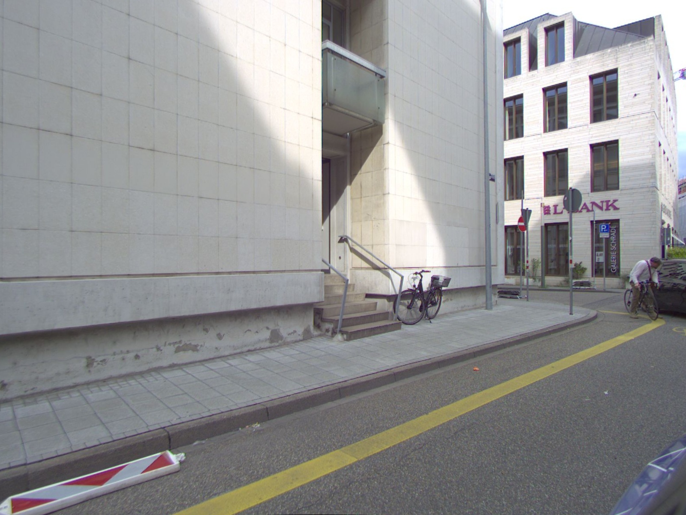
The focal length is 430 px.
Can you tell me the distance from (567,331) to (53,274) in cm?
914

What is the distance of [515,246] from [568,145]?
663 centimetres

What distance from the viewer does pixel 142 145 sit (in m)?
5.04

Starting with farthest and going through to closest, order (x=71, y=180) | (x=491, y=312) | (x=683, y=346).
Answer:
(x=491, y=312) > (x=683, y=346) > (x=71, y=180)

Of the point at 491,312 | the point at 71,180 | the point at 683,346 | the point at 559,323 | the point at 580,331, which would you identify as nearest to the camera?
the point at 71,180

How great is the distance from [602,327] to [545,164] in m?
18.4

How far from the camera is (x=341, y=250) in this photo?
9.69m

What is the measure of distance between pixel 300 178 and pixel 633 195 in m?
22.3

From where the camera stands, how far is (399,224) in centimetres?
910

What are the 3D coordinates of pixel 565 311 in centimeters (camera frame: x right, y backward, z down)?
(582, -1153, 136)

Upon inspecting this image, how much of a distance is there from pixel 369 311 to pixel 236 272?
3.06 m

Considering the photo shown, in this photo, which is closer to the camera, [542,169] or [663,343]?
[663,343]

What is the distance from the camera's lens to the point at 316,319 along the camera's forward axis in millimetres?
7775

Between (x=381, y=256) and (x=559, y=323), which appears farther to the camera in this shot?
(x=559, y=323)

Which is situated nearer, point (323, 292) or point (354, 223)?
point (323, 292)

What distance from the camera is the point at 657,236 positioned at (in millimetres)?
22142

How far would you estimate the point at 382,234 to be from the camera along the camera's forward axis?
29.5ft

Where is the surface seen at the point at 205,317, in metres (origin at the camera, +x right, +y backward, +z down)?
(-1.91, -5.79, 0.80)

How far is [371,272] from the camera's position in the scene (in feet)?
30.1

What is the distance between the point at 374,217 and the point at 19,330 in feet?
21.5

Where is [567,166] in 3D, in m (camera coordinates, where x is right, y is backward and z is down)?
(15.18, -29.67, -5.95)

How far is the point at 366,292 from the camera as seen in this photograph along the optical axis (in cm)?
898

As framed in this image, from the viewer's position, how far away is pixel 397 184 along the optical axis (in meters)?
9.02
